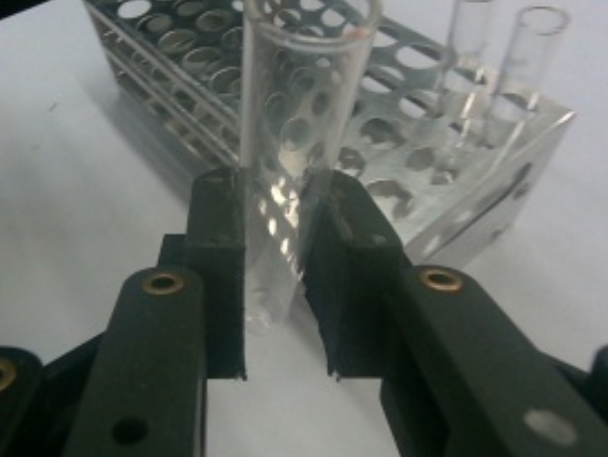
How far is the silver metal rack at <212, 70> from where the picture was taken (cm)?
Approximately 22.0 cm.
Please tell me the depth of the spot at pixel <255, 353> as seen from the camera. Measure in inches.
The camera is 8.5 in from the spot at pixel <255, 353>.
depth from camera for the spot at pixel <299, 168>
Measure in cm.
Its depth is about 7.5 cm.
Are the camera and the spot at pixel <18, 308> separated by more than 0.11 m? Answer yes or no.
Yes
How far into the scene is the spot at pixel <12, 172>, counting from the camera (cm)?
Maybe 28.2 cm.
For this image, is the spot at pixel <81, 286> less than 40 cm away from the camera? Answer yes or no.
Yes
